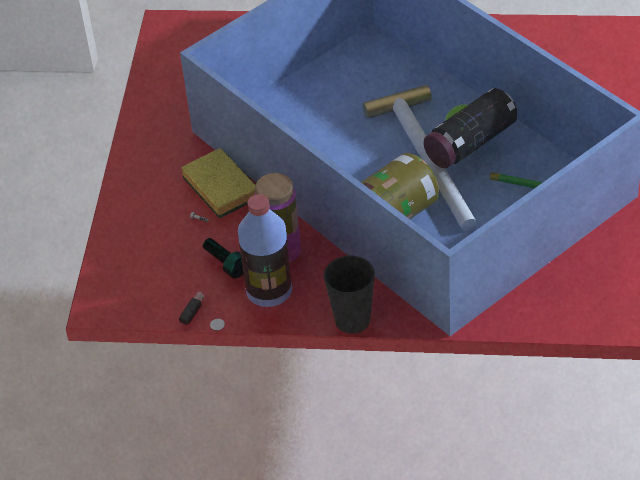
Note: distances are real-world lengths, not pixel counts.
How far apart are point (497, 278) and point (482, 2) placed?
1.781 meters

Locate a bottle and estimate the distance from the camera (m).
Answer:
[264,254], 2.488 m

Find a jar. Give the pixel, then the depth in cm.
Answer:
[470,128], 265.5 cm

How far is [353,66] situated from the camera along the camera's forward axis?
2.918 meters

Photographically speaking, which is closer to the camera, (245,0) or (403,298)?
(403,298)

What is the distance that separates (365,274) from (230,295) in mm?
220

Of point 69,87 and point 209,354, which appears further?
point 69,87

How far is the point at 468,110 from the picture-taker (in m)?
2.674

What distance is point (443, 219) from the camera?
2666 mm

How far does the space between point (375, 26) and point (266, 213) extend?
0.637 m

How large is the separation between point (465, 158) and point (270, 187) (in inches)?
14.74

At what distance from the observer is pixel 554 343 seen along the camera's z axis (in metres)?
2.491

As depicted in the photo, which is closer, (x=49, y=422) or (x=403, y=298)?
(x=403, y=298)

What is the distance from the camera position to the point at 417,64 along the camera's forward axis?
2911 millimetres

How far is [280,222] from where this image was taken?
2491 mm

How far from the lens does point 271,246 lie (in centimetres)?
248.0

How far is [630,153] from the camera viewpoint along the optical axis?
258.5 centimetres

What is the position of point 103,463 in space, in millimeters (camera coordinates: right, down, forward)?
(-411, 425, 3320)

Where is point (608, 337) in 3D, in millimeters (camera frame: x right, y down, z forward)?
(412, 139, 2493)
